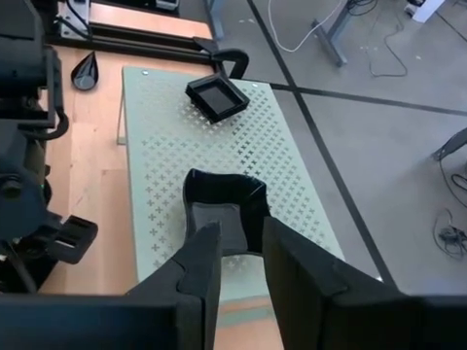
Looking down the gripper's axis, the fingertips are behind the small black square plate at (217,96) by 343 millimetres.
